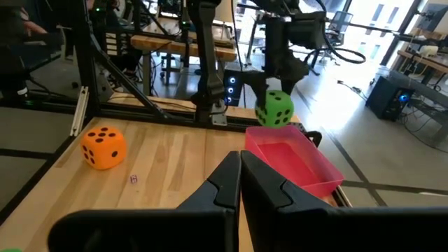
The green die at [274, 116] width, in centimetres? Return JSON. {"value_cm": 9.6}
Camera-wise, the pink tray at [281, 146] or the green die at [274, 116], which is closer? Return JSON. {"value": "green die"}
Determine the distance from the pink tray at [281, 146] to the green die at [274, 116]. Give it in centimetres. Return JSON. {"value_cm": 22.9}
